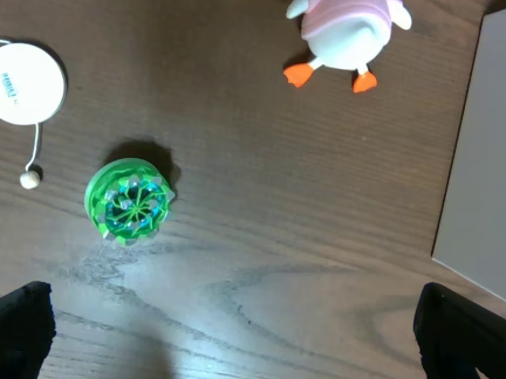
Teleop here, how wide is the green toy at pixel (128, 191) so I can set the jaws (mm)? Answer: About 48 millimeters
Estimate depth: the green toy at pixel (128, 191). I need it in mm. Answer: About 228 millimeters
